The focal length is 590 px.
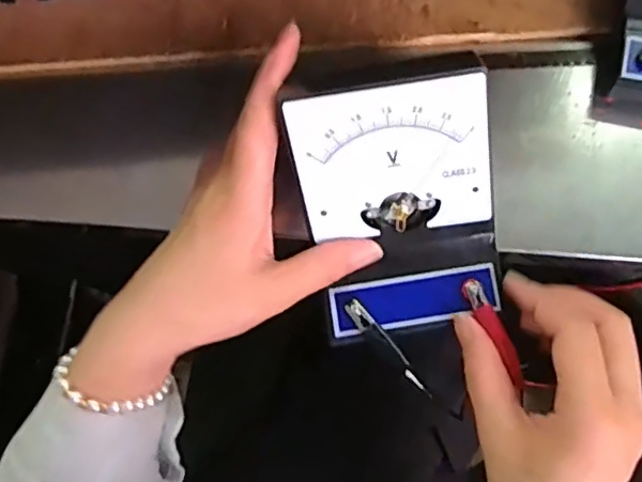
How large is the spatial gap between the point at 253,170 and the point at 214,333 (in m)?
0.081

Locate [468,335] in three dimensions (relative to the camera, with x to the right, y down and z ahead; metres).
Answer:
(0.075, 0.047, 0.297)

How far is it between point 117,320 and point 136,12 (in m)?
0.201

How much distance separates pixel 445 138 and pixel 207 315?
0.465 ft

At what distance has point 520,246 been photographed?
32.4cm

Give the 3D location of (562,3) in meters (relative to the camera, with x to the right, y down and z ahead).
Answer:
(0.149, -0.147, 0.344)

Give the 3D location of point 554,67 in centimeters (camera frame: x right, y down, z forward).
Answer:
(14.3, -10.6, 34.3)

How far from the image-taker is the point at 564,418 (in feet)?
0.841

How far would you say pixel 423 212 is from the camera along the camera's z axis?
0.990 feet

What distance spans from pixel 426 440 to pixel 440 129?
0.279 metres

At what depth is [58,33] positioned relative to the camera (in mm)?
383

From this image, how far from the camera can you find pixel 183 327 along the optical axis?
0.294 m

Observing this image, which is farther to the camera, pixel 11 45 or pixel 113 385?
pixel 11 45

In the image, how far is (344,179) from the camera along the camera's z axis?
286 millimetres

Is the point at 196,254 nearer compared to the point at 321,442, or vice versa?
the point at 196,254

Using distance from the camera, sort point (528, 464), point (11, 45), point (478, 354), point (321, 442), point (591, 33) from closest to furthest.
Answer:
1. point (528, 464)
2. point (478, 354)
3. point (591, 33)
4. point (11, 45)
5. point (321, 442)

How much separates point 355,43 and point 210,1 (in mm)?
96

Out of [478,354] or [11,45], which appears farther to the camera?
[11,45]

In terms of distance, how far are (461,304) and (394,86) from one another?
0.119 meters

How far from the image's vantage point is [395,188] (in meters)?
0.290

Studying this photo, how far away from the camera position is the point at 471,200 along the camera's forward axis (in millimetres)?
291

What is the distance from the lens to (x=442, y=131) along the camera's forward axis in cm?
27.1

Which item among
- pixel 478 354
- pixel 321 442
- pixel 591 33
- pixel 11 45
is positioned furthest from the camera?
pixel 321 442
